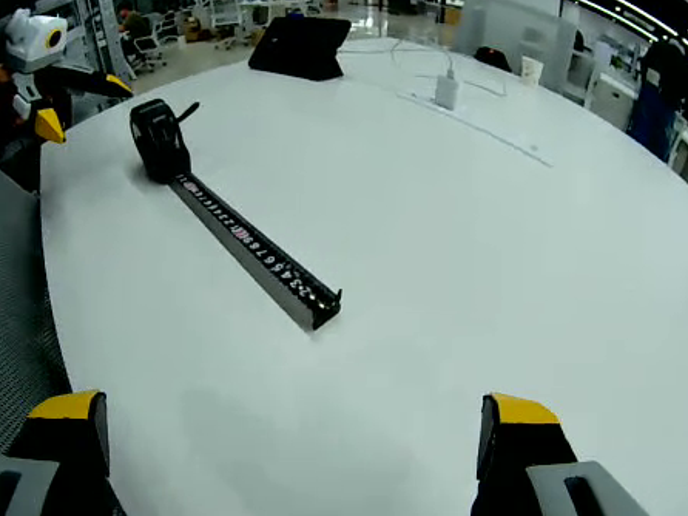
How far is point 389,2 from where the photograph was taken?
14.582 ft

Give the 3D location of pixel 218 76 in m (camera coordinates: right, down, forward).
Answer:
(-0.252, -0.378, 0.567)

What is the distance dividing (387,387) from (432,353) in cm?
3.8

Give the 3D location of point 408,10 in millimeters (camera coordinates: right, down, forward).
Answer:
(1294, -4203, 4400)

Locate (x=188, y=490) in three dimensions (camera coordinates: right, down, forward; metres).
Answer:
(-0.079, 0.132, 0.133)

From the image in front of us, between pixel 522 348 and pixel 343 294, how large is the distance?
140mm

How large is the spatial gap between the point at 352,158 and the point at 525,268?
0.701ft

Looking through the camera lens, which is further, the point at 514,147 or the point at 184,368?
the point at 514,147

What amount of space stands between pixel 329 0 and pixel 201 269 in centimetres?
603.7

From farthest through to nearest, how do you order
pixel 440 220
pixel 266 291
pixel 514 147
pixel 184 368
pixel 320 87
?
pixel 320 87 → pixel 514 147 → pixel 440 220 → pixel 266 291 → pixel 184 368

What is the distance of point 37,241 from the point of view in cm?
26.8

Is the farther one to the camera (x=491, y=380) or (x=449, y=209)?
(x=449, y=209)

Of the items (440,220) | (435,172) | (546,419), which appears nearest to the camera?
(546,419)

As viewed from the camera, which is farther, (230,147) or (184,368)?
(230,147)

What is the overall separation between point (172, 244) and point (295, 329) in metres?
0.137

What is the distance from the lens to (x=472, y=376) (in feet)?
0.637

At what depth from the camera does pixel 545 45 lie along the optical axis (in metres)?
0.789

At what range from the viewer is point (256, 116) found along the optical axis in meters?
0.421

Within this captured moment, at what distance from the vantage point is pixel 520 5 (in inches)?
30.79

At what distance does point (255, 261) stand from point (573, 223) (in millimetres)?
336

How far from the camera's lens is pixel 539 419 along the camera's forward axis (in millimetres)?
87

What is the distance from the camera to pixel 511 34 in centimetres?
85.8

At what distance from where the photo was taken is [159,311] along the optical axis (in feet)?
0.689
